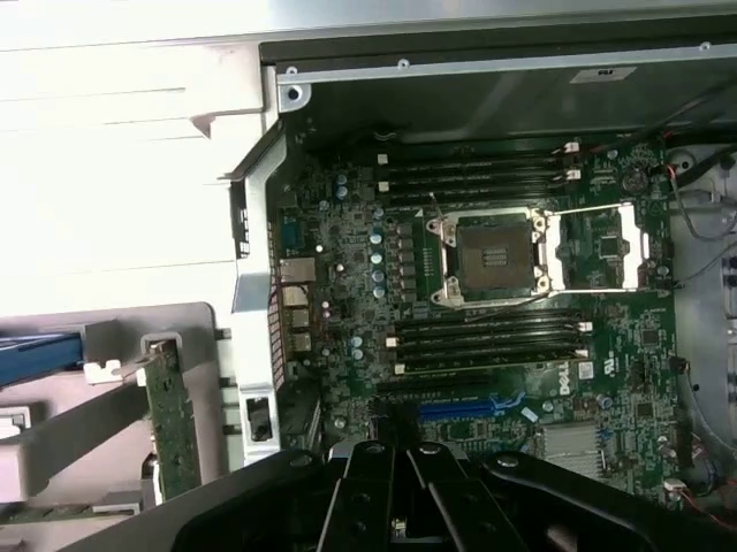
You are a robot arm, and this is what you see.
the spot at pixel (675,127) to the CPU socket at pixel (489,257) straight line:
17.5 centimetres.
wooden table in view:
False.
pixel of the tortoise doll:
No tortoise doll in view.
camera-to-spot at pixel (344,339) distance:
35.1 centimetres.
